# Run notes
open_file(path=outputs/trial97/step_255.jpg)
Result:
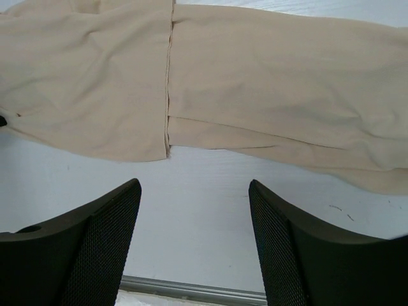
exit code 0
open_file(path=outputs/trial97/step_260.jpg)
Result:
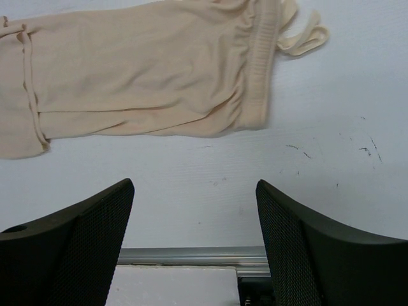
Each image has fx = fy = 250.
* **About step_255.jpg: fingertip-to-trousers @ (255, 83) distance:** 19cm.
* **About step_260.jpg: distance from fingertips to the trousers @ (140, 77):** 24cm.
